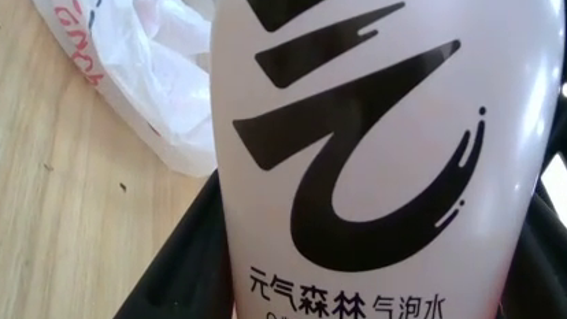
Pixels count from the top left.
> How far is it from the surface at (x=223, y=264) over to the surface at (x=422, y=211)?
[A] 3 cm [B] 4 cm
B
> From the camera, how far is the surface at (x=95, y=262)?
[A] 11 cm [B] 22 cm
B
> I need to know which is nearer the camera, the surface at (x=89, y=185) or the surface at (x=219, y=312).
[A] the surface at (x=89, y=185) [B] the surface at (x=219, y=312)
B
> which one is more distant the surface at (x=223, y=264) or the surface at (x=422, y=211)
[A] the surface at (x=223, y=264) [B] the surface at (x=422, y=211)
A
